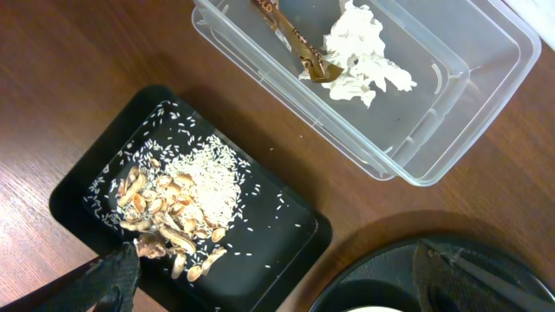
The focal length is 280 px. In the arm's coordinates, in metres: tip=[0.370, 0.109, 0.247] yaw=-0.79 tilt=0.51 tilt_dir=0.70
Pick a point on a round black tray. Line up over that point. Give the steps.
Round black tray: at (373, 282)
Spot straight below the gripper: (267, 196)
Offset right in the image ≈ 0.132 m
Offset up in the image ≈ -0.105 m
Image right, in the arm's axes = (cos(yaw), sin(yaw)) = (cos(-0.79), sin(-0.79)) = (0.704, -0.710)
Image up, in the arm's axes = (-sin(yaw), cos(yaw)) = (0.710, 0.704)
Move = offset right × image right + offset up × image up = 0.132 × (0.704, -0.710) + (-0.105) × (0.710, 0.704) = (0.018, -0.168) m
Goal = tip + move = (0.370, 0.109) + (0.018, -0.168) = (0.388, -0.059) m
Distance to move = √(0.018² + (-0.168)²) = 0.169 m
Lined up before moving (within 0.02 m)? 0.169 ≥ 0.02, so no
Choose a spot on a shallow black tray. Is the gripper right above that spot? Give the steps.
Shallow black tray: at (244, 286)
Spot straight below the gripper: (267, 196)
Offset right in the image ≈ -0.028 m
Offset up in the image ≈ -0.110 m
Image right, in the arm's axes = (cos(yaw), sin(yaw)) = (cos(-0.79), sin(-0.79)) = (0.704, -0.710)
Image up, in the arm's axes = (-sin(yaw), cos(yaw)) = (0.710, 0.704)
Move = offset right × image right + offset up × image up = -0.028 × (0.704, -0.710) + (-0.110) × (0.710, 0.704) = (-0.098, -0.058) m
Goal = tip + move = (0.370, 0.109) + (-0.098, -0.058) = (0.272, 0.051) m
Distance to move = √((-0.098)² + (-0.058)²) = 0.114 m
Lined up (within 0.02 m)? 0.114 ≥ 0.02, so no
